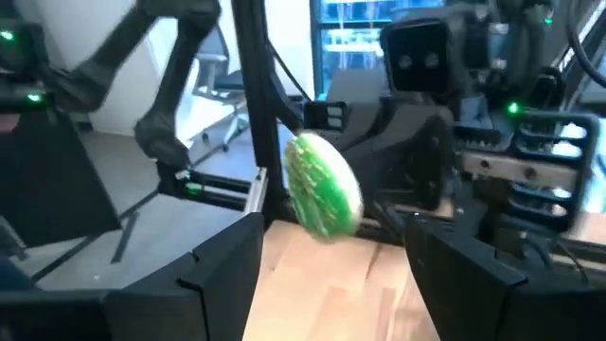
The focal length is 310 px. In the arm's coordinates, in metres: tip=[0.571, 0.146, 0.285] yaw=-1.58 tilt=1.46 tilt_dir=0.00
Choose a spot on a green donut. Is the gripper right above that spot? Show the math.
Green donut: pixel (323, 185)
Spot straight below the gripper: below the picture
Gap right in the picture: about -0.004 m
Gap up in the picture: about 0.015 m
Picture right, in the arm's axes = (cos(yaw), sin(yaw)) = (cos(-1.58), sin(-1.58)) = (-0.009, -1.000)
Picture up, in the arm's axes = (-sin(yaw), cos(yaw)) = (1.000, -0.009)
Move = gap right * picture right + gap up * picture up = -0.004 * (-0.009, -1.000) + 0.015 * (1.000, -0.009) = (0.015, 0.004) m
New position = tip + move = (0.571, 0.146) + (0.015, 0.004) = (0.586, 0.150) m
Distance to move = sqrt(0.015^2 + 0.004^2) = 0.016 m
Lined up (within 0.02 m)? 0.016 < 0.02, so yes
